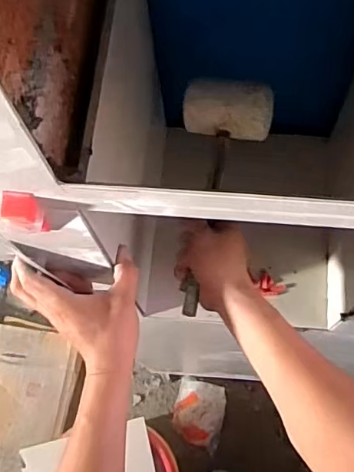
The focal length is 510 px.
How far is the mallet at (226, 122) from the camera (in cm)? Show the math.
Endpoints: (197, 78), (195, 315)
Real size ≈ 27.6 cm
Apparent size = √((197 - 195)² + (315 - 78)²) = 237 px
Depth = focal length × real size / apparent size = 510 × 27.6 / 237 = 59.4 cm
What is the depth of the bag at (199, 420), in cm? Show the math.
Endpoints: (206, 381), (191, 444)
Real size ≈ 18.5 cm
Apparent size = √((206 - 191)² + (444 - 381)²) = 65 px
Depth = focal length × real size / apparent size = 510 × 18.5 / 65 = 145.2 cm
